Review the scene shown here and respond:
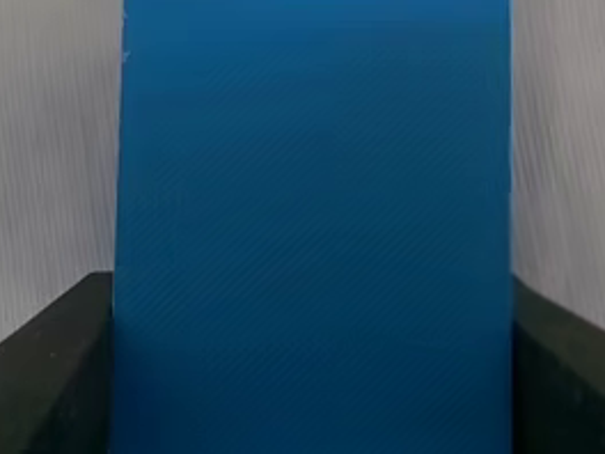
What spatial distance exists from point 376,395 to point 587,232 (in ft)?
0.18

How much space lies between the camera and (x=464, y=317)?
88mm

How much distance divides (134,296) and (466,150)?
1.37 inches

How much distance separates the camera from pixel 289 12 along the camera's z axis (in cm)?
8.8

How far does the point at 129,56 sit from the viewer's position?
0.287ft

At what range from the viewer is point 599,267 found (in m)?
0.13

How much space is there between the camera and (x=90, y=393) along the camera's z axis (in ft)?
0.26

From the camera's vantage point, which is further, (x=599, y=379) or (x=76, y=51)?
(x=76, y=51)

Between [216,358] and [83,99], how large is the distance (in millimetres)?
56

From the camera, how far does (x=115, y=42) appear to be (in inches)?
5.01

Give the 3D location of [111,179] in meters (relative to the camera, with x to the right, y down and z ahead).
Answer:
(-0.027, -0.007, 0.127)

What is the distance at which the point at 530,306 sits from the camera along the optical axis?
9.7 cm

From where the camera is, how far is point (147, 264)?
0.285ft

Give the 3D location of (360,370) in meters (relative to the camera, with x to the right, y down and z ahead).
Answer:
(0.005, 0.013, 0.087)

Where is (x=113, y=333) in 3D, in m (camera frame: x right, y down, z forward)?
(-0.019, 0.010, 0.088)

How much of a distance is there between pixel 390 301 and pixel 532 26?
0.06 meters

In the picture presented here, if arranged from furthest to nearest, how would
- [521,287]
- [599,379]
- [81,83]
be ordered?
1. [81,83]
2. [521,287]
3. [599,379]

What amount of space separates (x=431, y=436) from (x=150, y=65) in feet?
0.15

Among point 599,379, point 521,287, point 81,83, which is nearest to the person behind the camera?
point 599,379

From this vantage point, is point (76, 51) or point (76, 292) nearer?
point (76, 292)

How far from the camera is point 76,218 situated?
0.415 feet

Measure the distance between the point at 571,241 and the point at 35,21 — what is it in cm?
8.2

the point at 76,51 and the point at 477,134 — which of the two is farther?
the point at 76,51
